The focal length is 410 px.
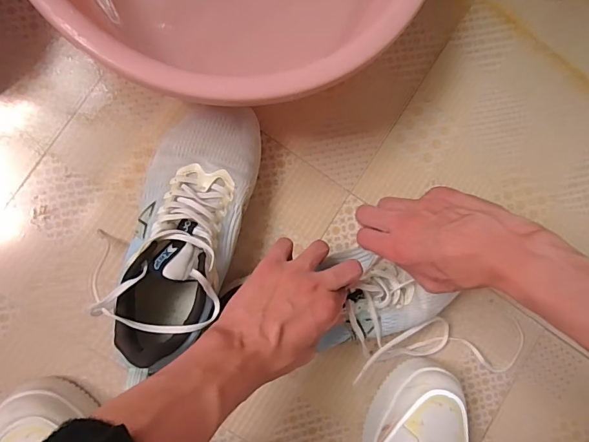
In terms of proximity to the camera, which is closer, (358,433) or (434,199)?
(434,199)

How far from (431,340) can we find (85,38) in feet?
1.504

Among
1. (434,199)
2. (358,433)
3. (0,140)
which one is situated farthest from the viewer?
(358,433)

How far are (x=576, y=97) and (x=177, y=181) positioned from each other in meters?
0.492

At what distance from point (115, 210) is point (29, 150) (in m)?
0.106

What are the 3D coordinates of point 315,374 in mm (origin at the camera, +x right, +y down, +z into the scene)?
(24, 176, 467)

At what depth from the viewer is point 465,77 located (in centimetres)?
49.8

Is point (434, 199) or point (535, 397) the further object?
point (535, 397)

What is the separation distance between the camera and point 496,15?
0.503m

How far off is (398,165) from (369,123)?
6.0 centimetres

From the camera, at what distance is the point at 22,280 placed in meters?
0.427

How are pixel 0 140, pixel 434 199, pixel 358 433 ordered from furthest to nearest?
1. pixel 358 433
2. pixel 0 140
3. pixel 434 199

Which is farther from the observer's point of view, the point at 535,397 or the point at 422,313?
the point at 535,397

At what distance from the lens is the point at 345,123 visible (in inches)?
18.74

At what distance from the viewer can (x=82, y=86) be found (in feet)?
1.434

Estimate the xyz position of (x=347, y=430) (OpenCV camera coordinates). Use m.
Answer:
(0.060, 0.239, 0.467)

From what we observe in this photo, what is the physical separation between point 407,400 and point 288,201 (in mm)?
249

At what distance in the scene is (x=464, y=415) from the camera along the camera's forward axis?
0.427 m

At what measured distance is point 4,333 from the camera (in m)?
0.421

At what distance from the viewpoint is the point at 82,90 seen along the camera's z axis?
1.436ft

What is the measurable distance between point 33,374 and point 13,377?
18 mm

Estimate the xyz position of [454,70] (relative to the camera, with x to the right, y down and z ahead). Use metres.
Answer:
(0.193, -0.182, 0.493)

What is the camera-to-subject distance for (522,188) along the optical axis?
50.4cm
